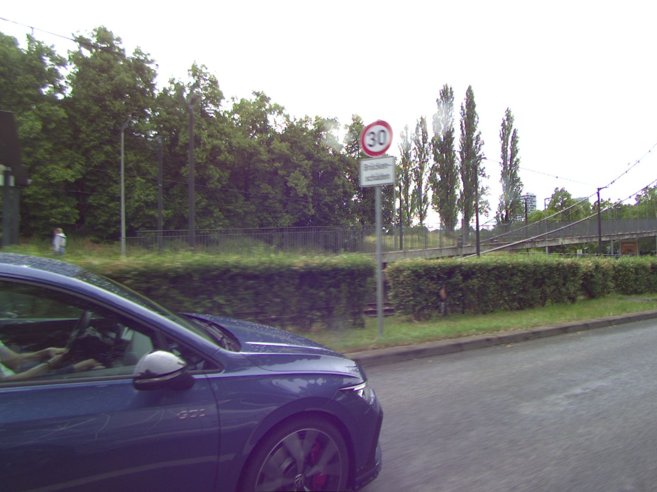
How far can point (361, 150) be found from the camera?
22.2ft

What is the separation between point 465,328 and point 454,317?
1.71 m

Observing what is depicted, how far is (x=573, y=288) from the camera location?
13607 mm

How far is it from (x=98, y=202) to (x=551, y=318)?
3193 centimetres

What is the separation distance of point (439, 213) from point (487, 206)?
8787 mm

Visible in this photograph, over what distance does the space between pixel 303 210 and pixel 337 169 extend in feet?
22.2

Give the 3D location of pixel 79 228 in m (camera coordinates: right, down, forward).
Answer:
(-23.86, -1.65, 37.47)

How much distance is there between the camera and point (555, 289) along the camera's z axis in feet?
41.9

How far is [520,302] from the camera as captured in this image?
11.4m

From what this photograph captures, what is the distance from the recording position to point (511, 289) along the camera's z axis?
1082 centimetres

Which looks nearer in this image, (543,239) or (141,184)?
(543,239)

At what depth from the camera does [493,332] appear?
7.08 m

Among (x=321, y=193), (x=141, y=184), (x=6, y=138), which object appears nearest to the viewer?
(x=6, y=138)

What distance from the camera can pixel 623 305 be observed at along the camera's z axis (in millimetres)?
11102

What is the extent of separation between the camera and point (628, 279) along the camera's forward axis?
15396 millimetres

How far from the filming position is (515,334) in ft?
23.9

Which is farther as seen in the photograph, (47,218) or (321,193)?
(321,193)

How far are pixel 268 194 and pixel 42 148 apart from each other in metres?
18.9

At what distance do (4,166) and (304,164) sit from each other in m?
32.6

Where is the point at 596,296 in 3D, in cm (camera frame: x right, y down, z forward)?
(843, 153, 1324)

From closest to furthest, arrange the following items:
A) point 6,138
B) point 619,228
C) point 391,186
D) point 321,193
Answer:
point 391,186 → point 6,138 → point 619,228 → point 321,193

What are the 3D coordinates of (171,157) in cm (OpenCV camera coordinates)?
(-1399, -760, 3532)

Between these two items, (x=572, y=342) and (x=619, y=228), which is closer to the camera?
(x=572, y=342)
